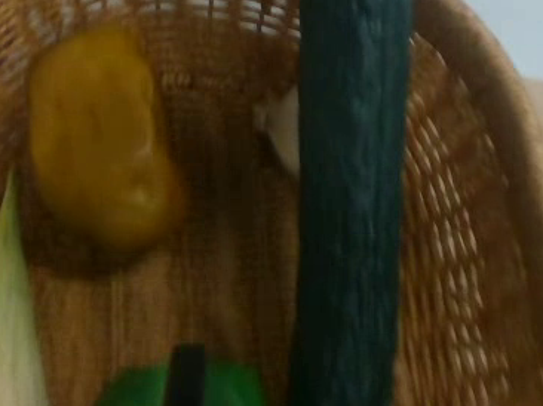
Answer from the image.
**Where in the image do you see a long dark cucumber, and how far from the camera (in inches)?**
(352, 150), 11.5 inches

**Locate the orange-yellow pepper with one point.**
(98, 144)

